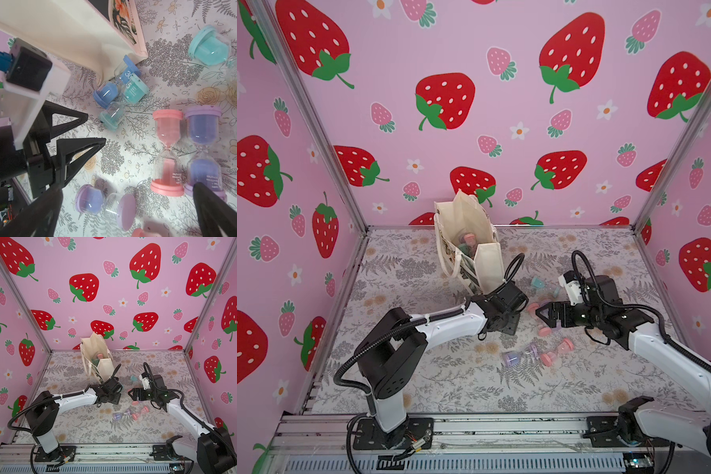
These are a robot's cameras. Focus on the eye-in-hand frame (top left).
- the lavender hourglass seen at (105, 205) or the purple hourglass seen at (203, 147) closer to fingers
- The purple hourglass.
- Compute the depth of the pink hourglass seen at (166, 151) in camera coordinates. Round it. Write numbers in words.
- Nineteen centimetres.
- Should the end effector go left or right so it's aligned with the pink hourglass seen at (166, 151)?
- Right.
